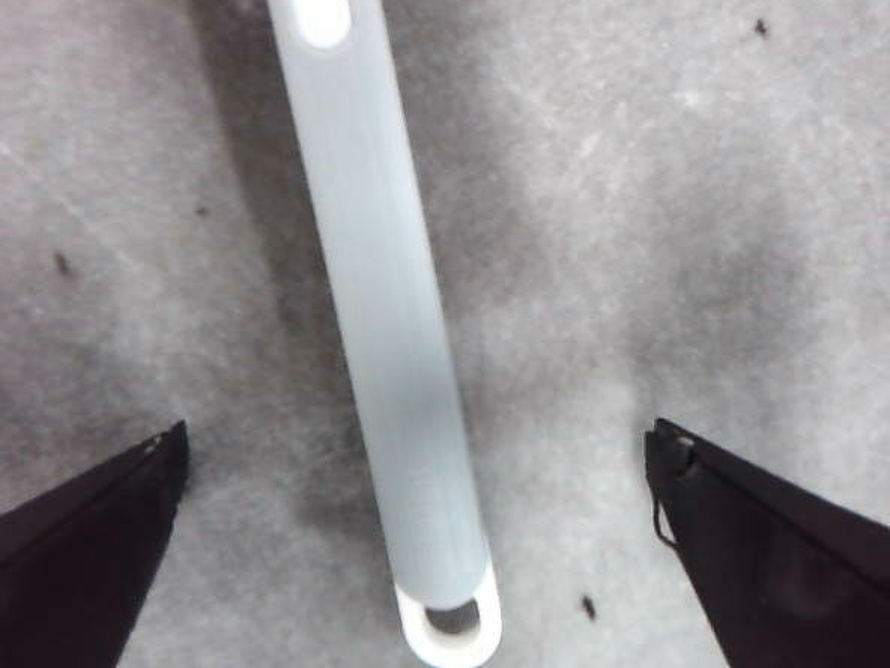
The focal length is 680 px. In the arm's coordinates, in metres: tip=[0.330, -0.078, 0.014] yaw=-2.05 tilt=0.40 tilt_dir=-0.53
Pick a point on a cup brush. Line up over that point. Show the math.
Cup brush: pixel (379, 321)
Spot straight below the gripper: (420, 446)
Error right in the image ~ -0.007 m
Error up in the image ~ 0.024 m
Image right, in the arm's axes = (cos(yaw), sin(yaw)) = (cos(-2.05), sin(-2.05)) = (-0.461, -0.887)
Image up, in the arm's axes = (-sin(yaw), cos(yaw)) = (0.887, -0.461)
Move = error right * image right + error up * image up = -0.007 * (-0.461, -0.887) + 0.024 * (0.887, -0.461) = (0.025, -0.005) m
New position = tip + move = (0.330, -0.078) + (0.025, -0.005) = (0.355, -0.083) m
Length of the move = sqrt(0.025**2 + (-0.005)**2) = 0.025 m
Lined up already (within 0.02 m)? 0.025 >= 0.02, so no
